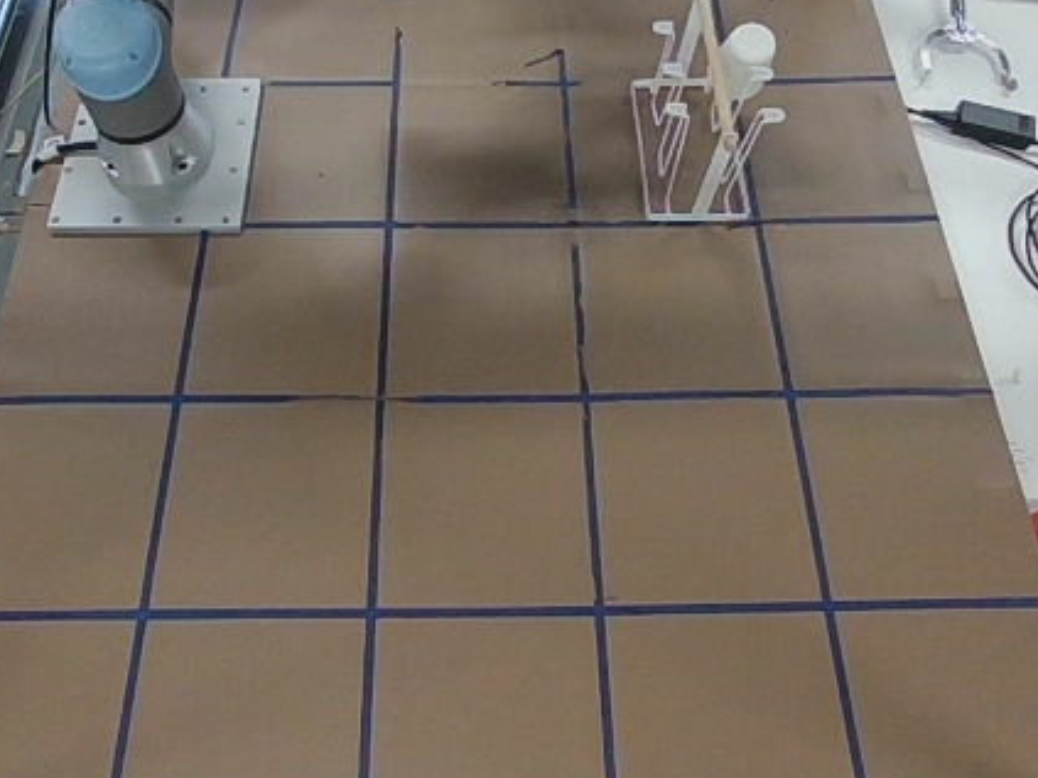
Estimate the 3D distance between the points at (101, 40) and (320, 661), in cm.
71.7
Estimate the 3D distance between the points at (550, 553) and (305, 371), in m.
0.355
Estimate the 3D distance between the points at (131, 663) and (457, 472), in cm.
38.6
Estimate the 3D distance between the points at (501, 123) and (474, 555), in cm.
58.6
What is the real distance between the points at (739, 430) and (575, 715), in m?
0.357
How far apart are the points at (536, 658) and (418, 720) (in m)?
0.131
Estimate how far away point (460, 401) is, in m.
1.058
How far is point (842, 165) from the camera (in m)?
1.220
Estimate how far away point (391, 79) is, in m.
1.303
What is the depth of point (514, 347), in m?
1.094
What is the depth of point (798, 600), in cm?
94.3
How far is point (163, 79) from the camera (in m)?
1.078
